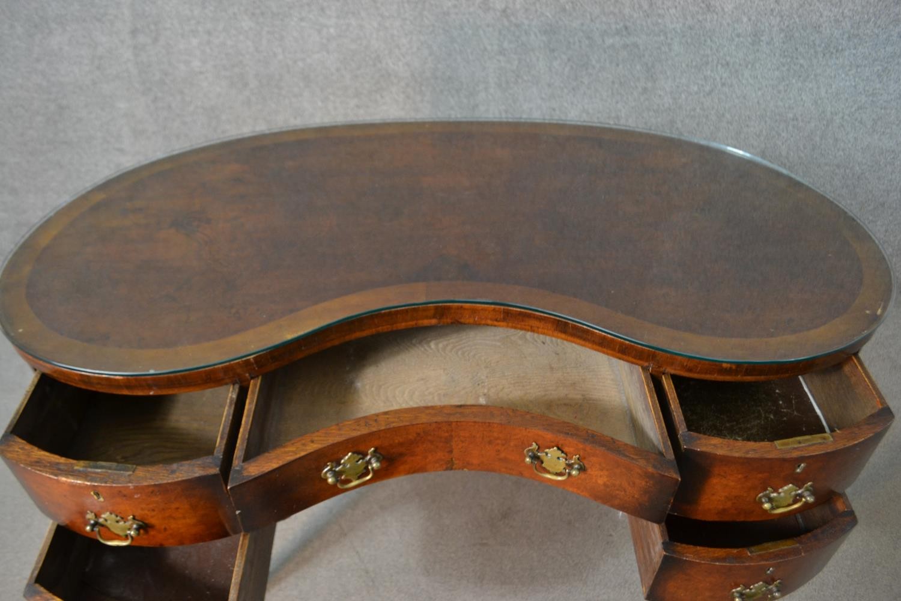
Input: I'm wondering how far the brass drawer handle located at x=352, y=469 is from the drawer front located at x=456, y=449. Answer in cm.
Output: Close to 13 cm.
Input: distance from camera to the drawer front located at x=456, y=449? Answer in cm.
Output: Its depth is about 143 cm.
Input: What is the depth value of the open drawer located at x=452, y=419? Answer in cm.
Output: Close to 139 cm.
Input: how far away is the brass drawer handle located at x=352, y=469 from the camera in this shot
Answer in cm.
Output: I'd say 141 cm.
